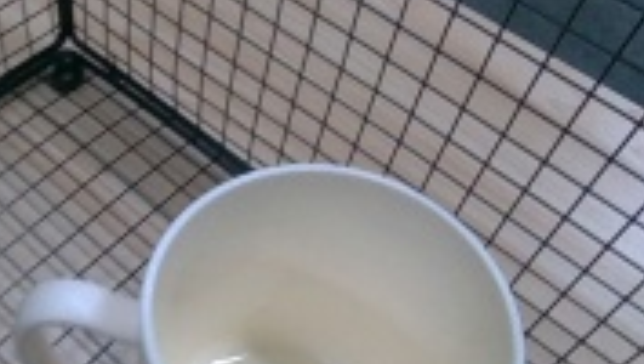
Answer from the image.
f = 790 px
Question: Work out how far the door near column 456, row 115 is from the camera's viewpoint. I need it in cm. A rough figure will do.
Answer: No door in view.

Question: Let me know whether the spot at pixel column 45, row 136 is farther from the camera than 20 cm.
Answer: Yes.

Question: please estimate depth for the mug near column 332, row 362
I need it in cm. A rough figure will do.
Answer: 25

